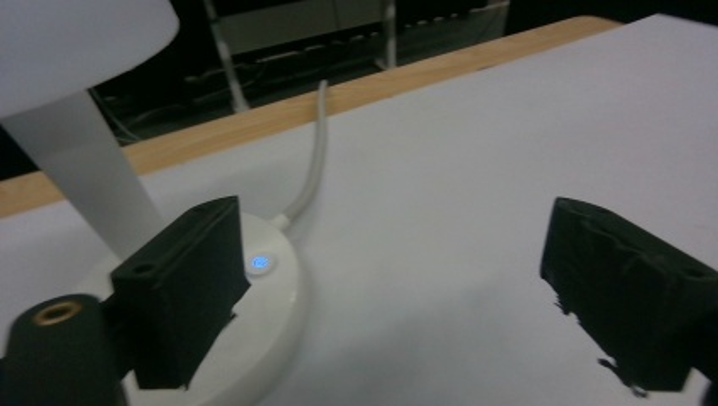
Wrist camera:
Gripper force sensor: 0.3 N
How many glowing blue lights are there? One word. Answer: One
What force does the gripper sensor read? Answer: The gripper force sensor reads 0.3 N.
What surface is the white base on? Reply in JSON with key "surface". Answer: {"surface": "white tabletop"}
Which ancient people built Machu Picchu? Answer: Machu Picchu was built by the Inca.
How far is the stem at <87, 178> from me, looking through this camera? Answer: around 11.8 cm
Estimate the real-world distance between the stem at <87, 178> and the spot at pixel <353, 373>. Answer: around 13.4 cm
For this photo, is the spot at pixel <600, 379> or the spot at pixel <185, 296> closer to the camera? Answer: the spot at pixel <185, 296>
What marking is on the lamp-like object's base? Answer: There is a small round button with a glowing blue mark on it.
